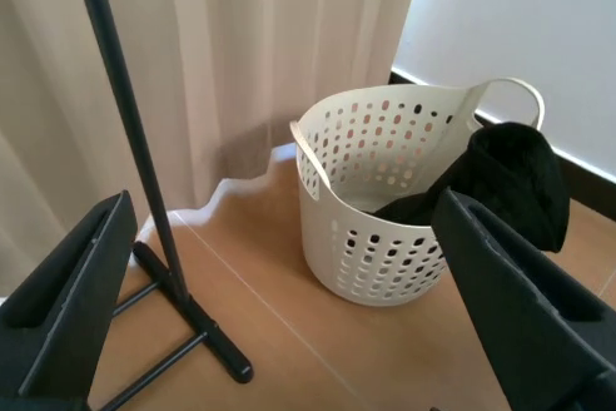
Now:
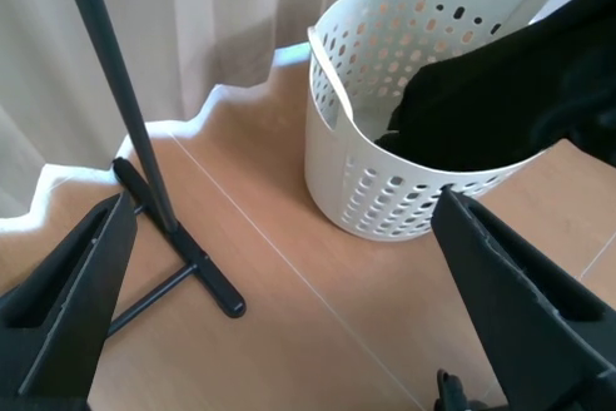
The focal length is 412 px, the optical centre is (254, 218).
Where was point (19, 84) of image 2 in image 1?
[61, 178]
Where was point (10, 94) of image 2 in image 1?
[53, 187]
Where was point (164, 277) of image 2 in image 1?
[176, 345]
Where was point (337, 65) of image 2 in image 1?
[323, 155]
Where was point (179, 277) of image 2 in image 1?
[190, 345]
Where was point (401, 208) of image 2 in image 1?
[385, 267]
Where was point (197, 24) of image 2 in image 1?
[205, 129]
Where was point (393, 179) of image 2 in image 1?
[372, 238]
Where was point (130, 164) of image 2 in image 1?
[148, 247]
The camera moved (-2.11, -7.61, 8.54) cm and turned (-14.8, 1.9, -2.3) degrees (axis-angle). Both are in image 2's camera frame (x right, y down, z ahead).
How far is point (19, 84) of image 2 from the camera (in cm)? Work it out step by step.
Match in image 1: (61, 178)
Lens distortion: small
Corrected for the turn = (61, 178) rotated by (14.8, -1.9, 2.3) degrees = (35, 55)
Parallax in y = 55 - 84 = -29 px
Pixels from centre = 55 - 218 = -163 px
Depth = (focal length * move down - pixels from centre * move ahead) / parallax = (412 * (-7.61) - (-163) * 8.54) / (-29) = (-3135.32 - (-1392.02)) / (-29) = -1743.3 / (-29) = 60.1 cm
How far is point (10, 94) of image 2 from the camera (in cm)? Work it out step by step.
Match in image 1: (53, 187)
Lens distortion: small
Corrected for the turn = (53, 187) rotated by (14.8, -1.9, 2.3) degrees = (27, 65)
Parallax in y = 65 - 94 = -29 px
Pixels from centre = 65 - 218 = -153 px
Depth = (focal length * move down - pixels from centre * move ahead) / parallax = (412 * (-7.61) - (-153) * 8.54) / (-29) = (-3135.32 - (-1306.62)) / (-29) = -1828.7 / (-29) = 63.1 cm
